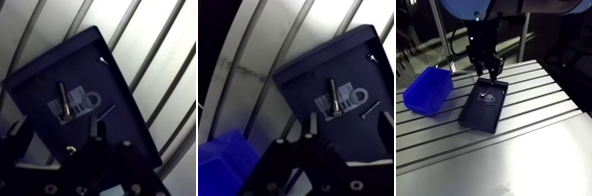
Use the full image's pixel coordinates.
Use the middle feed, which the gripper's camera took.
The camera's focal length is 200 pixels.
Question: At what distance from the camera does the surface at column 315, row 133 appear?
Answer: 13.8 cm

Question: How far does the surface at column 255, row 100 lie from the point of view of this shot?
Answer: 26.4 cm

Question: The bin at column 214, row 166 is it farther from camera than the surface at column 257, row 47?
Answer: yep

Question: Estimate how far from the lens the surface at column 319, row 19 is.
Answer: 22.3 cm

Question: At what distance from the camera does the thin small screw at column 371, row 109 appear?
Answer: 25.0 cm

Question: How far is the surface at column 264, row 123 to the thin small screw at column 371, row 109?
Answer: 14.6 cm

